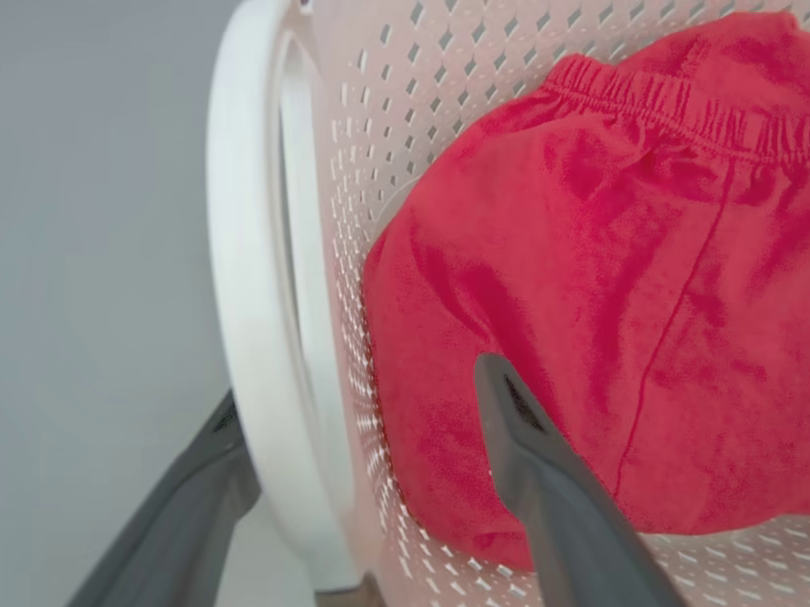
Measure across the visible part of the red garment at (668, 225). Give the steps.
Real span ≈ 17.3 cm
Endpoints: (640, 51), (719, 529)
Span in pixels = sqrt((719 - 640)^2 + (529 - 51)^2) = 484 px
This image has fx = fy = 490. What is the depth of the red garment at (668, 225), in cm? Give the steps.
Distance = focal length * real span / span in pixels = 490 * 17.3 / 484 = 17.5 cm
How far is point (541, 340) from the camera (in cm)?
16.9
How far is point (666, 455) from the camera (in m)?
0.164
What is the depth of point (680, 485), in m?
0.163
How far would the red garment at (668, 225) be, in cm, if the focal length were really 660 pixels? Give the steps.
Distance = focal length * real span / span in pixels = 660 * 17.3 / 484 = 23.6 cm
